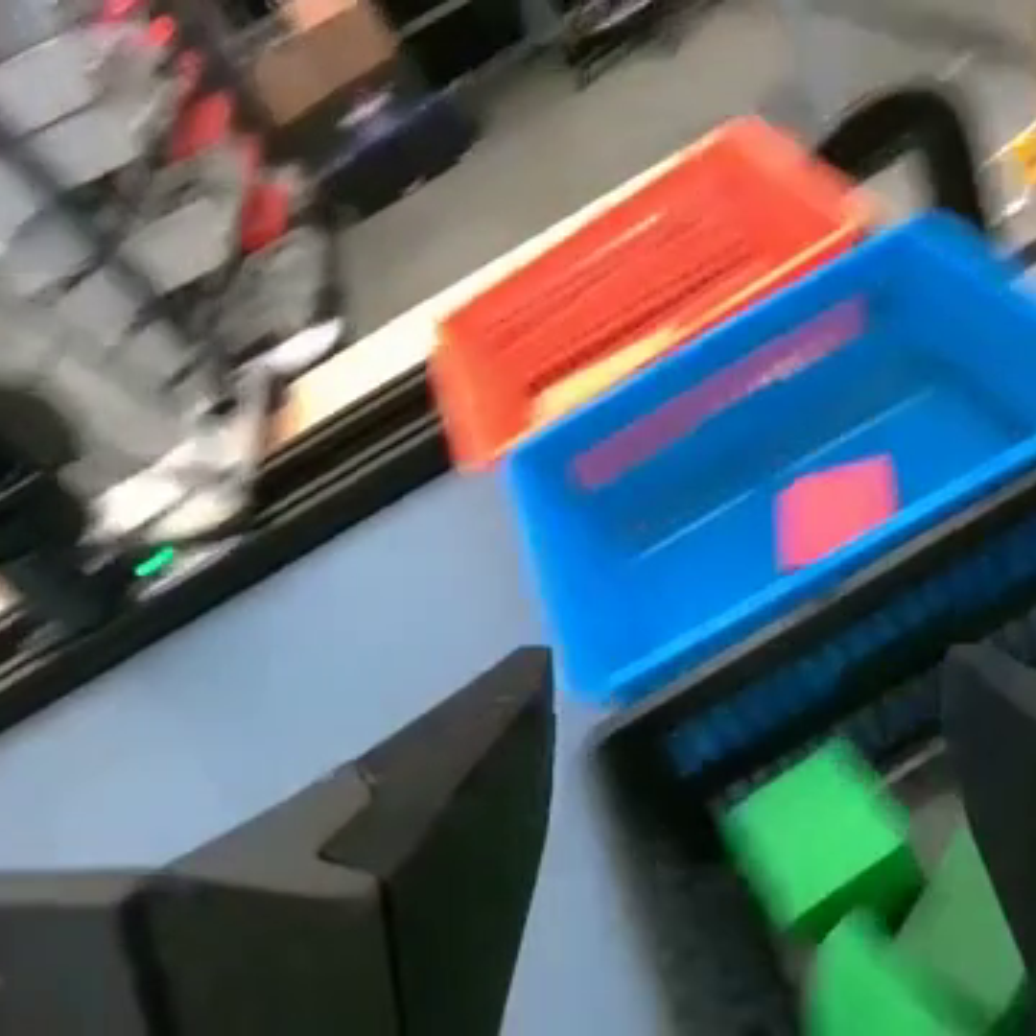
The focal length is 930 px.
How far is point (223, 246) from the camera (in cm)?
246.9
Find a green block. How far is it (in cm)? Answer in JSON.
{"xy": [818, 830], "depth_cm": 18.9}
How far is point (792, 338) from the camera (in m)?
0.290
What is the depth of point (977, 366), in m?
0.275
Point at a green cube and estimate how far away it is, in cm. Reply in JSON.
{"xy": [859, 965], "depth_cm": 16.8}
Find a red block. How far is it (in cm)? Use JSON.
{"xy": [838, 502], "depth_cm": 25.3}
